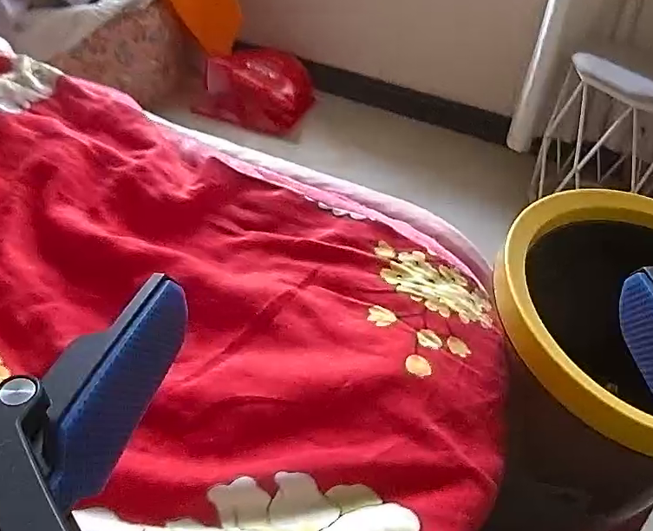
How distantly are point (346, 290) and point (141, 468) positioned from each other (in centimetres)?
17.5

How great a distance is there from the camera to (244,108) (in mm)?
1479

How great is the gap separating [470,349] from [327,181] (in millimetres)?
196

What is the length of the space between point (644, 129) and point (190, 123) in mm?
1249

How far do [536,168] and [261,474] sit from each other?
1219mm

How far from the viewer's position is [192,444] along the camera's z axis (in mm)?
245

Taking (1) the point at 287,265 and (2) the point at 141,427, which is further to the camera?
(1) the point at 287,265

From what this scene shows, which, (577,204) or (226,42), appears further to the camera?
(226,42)

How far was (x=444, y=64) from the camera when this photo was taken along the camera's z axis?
146.7cm

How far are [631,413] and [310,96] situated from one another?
4.970 feet

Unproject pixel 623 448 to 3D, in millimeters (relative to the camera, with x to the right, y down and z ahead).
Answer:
(172, 122, 278)

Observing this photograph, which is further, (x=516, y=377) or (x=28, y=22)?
(x=28, y=22)

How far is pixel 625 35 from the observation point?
1109mm

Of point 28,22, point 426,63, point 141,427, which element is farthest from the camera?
point 426,63

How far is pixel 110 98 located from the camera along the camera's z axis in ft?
1.485

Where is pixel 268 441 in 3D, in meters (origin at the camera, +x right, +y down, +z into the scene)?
(-0.030, 0.088, 0.255)

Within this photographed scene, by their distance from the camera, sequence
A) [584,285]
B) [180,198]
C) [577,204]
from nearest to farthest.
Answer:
1. [180,198]
2. [577,204]
3. [584,285]

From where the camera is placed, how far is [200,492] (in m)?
0.228

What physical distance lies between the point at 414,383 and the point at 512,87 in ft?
4.456

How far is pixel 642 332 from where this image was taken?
0.097 meters

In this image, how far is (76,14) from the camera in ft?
3.888

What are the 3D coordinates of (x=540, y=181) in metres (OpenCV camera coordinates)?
(0.518, -0.191, 1.212)

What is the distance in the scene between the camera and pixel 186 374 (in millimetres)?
275
